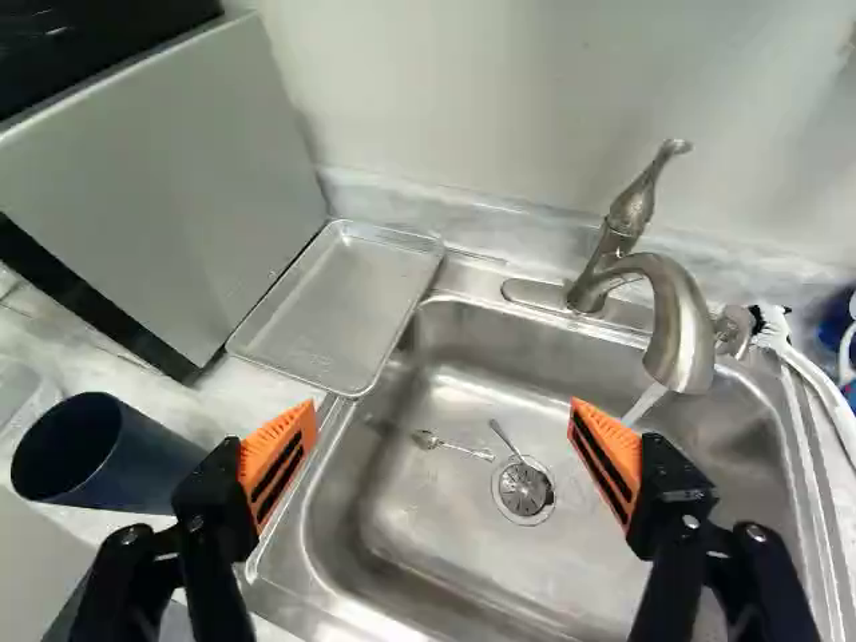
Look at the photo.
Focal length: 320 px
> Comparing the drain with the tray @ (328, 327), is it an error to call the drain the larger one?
yes
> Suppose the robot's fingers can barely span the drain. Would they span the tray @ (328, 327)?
no
